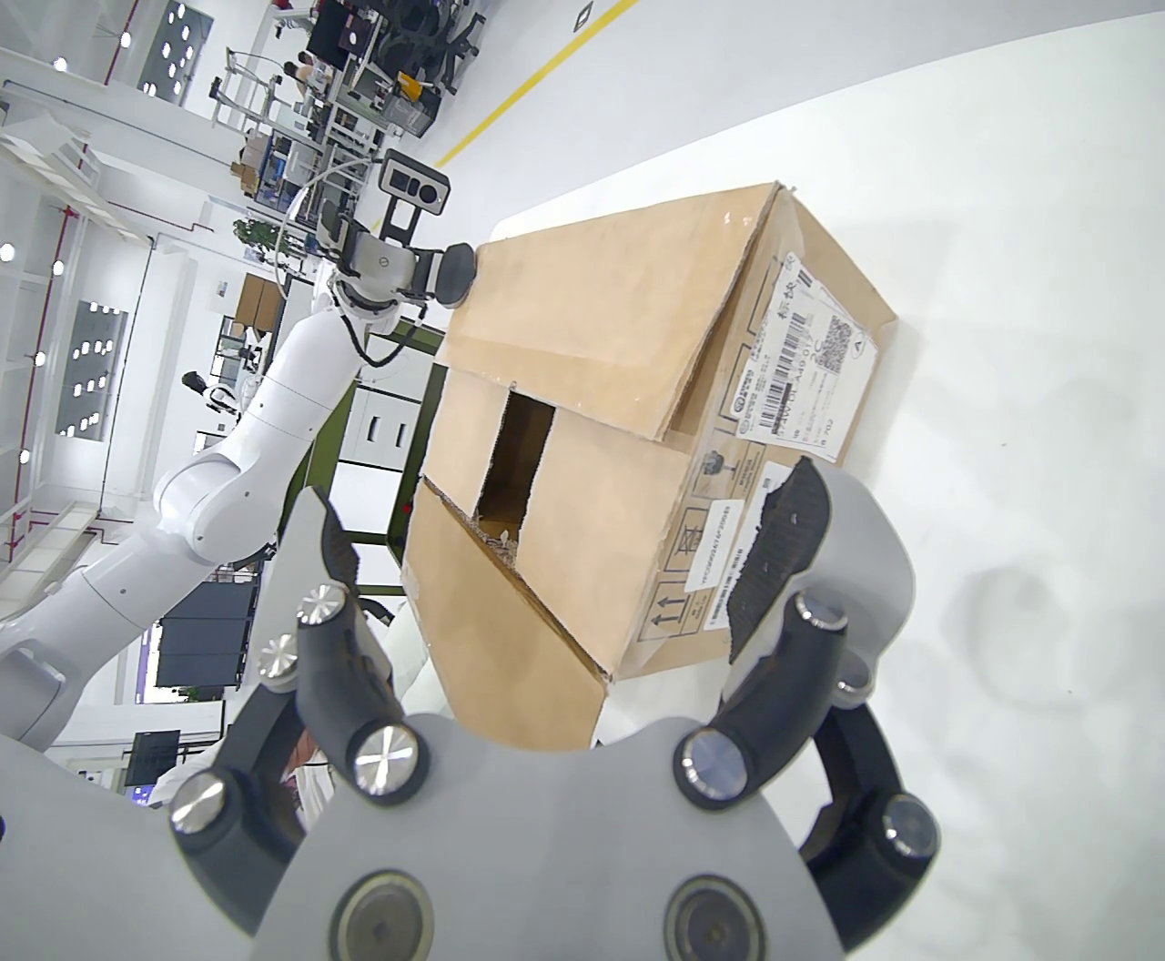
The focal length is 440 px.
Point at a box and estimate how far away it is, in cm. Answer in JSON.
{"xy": [644, 371], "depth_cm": 20.4}
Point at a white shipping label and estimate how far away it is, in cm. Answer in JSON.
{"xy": [811, 361], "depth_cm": 22.0}
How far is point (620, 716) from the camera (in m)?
0.400
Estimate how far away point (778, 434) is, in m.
0.222
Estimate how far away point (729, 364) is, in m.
0.185
